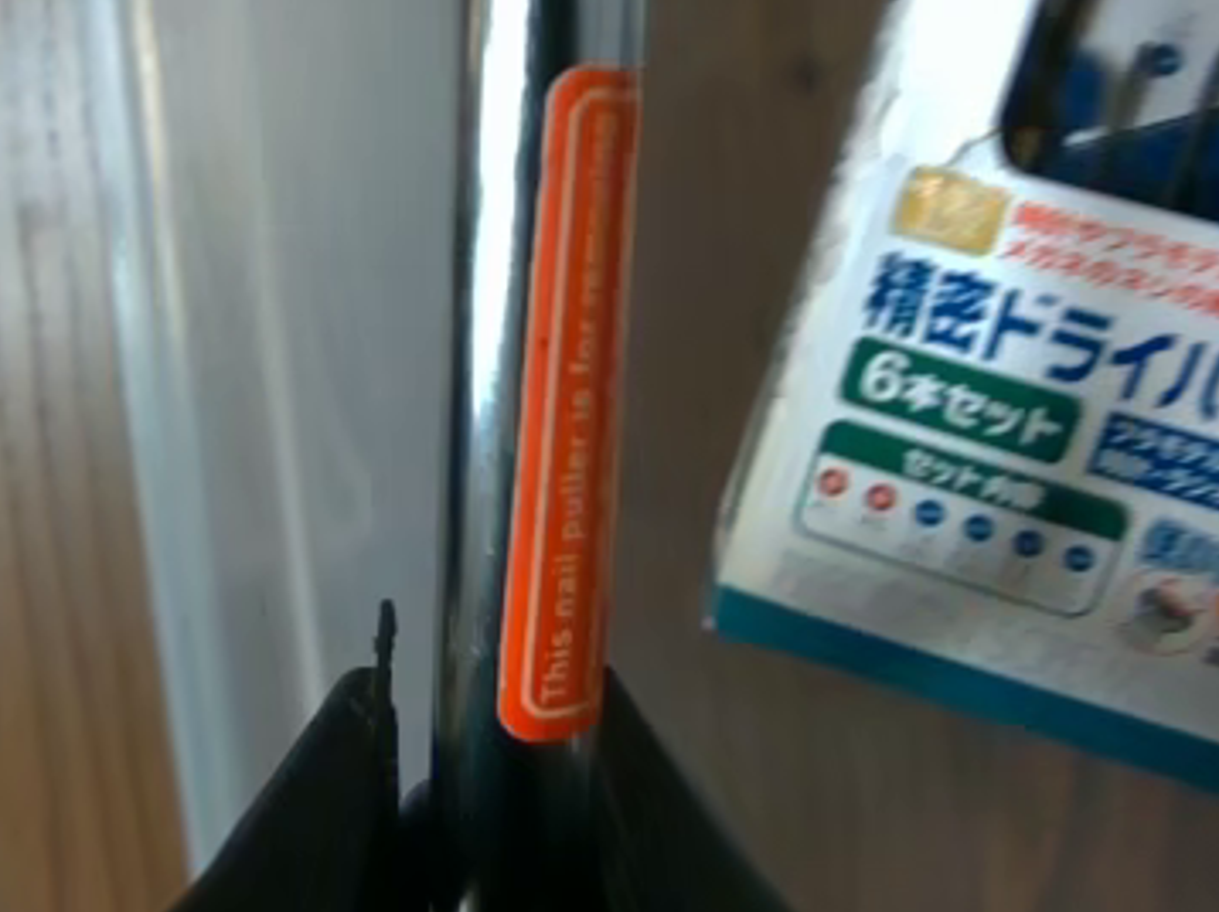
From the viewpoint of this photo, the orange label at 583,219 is 0.07 metres away.
